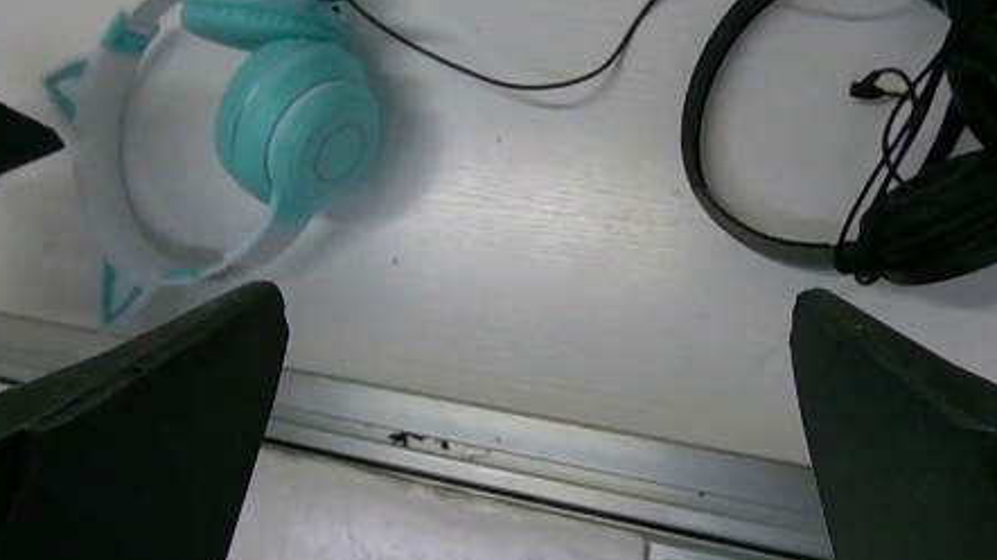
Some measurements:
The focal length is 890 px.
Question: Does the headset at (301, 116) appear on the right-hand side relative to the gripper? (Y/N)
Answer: N

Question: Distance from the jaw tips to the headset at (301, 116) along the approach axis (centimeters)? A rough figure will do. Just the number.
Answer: 22

